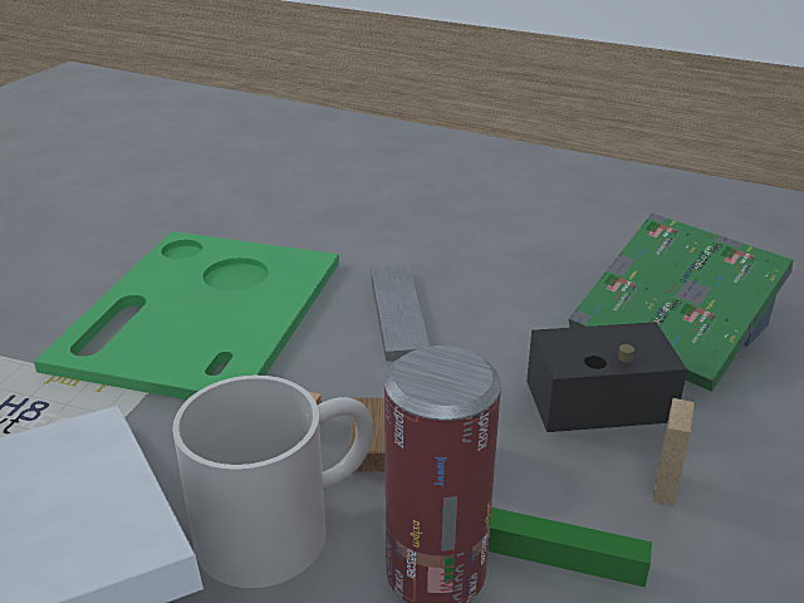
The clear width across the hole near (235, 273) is 2 inches.
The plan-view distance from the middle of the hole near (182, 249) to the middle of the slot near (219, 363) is 7 inches.
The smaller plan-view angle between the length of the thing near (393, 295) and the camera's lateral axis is 83°.
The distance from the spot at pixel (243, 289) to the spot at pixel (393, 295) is 5 inches.
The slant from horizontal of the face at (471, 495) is 90°.
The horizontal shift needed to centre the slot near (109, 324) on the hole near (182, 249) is 5 inches.
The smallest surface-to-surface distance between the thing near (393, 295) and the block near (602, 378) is 3 inches.
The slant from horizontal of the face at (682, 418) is 0°.
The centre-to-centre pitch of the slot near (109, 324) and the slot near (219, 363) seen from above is 4 inches.
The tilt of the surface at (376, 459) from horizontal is 88°.
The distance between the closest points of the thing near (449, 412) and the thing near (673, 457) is 4 inches.
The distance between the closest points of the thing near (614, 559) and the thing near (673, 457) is 2 inches.
